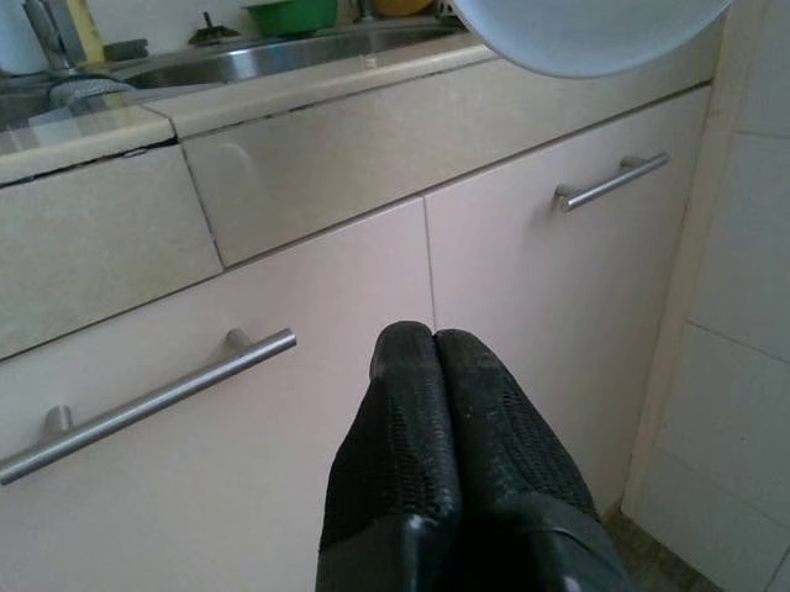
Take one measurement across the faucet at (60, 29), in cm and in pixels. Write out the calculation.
True span ≈ 4.0 cm
Edge pixels: (39, 38), (75, 24)
Span in pixels = √((75 - 39)² + (38 - 24)²) = 39 px
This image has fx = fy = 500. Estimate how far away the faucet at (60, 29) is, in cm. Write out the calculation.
Distance from the camera = focal length × true span / span in pixels = 500 × 4.0 / 39 = 51.3 cm
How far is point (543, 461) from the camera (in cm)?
6.0
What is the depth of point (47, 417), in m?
0.255
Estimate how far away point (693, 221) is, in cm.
60.6
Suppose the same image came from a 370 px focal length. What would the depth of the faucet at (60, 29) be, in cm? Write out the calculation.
Distance from the camera = focal length × true span / span in pixels = 370 × 4.0 / 39 = 37.9 cm
